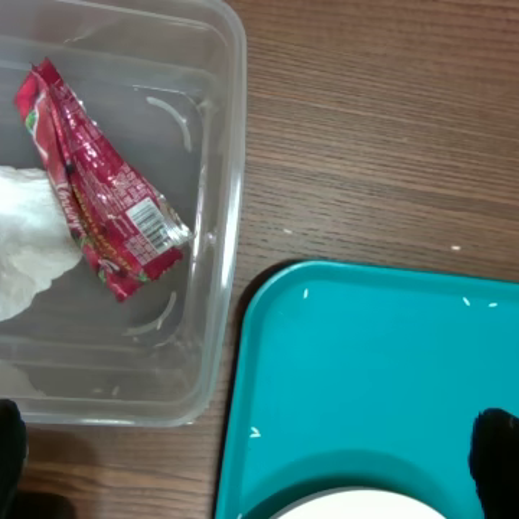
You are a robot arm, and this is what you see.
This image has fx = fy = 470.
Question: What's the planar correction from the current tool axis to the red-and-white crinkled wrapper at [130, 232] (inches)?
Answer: It's 2.8 inches to the left and 1.4 inches down in the gripper's frame.

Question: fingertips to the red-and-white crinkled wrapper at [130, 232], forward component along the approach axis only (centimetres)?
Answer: About 18.7 centimetres along the axis.

